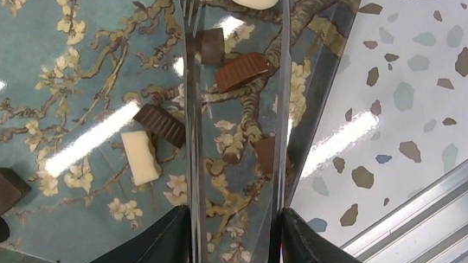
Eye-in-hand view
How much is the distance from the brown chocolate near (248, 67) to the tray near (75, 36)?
12.2 cm
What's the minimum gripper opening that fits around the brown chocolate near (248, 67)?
1.6 cm
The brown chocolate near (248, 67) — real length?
3.4 cm
